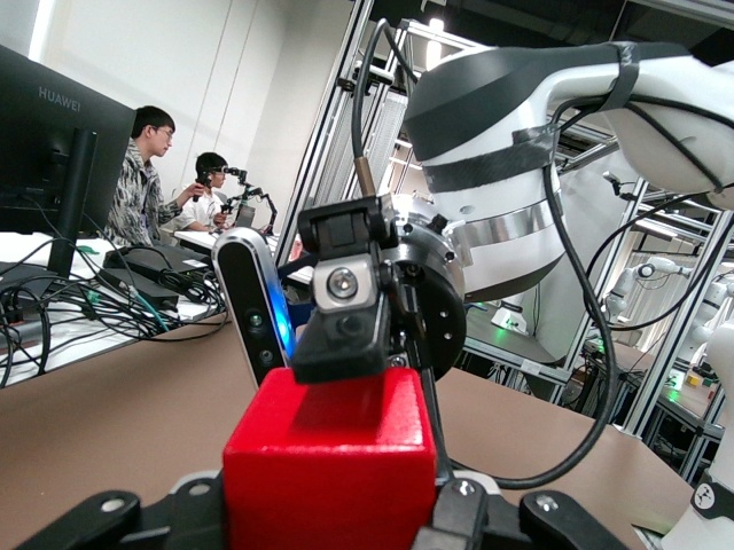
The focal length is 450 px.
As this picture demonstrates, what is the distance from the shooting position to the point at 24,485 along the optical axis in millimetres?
435

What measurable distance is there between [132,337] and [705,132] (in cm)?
92.6

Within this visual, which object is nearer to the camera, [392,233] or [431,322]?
[392,233]

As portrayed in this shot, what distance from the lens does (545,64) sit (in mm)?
358

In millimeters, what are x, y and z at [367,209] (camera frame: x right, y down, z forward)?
(-1, -22, 137)

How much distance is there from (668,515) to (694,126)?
32.56 inches

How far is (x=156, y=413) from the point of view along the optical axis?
0.63m

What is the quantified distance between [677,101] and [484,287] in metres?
0.24

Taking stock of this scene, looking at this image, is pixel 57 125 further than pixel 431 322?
Yes

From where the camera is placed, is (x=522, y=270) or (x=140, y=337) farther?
(x=140, y=337)

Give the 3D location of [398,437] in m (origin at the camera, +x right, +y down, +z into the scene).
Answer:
(0.007, 0.037, 0.104)

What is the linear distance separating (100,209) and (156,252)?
204 mm

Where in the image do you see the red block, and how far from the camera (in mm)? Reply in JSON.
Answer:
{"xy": [329, 465], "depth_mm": 101}

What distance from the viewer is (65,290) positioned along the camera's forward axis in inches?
33.95

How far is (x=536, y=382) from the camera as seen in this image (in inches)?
87.10

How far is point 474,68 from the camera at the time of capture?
34.7 cm

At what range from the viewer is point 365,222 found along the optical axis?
0.14 metres

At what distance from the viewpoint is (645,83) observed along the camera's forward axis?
0.39m
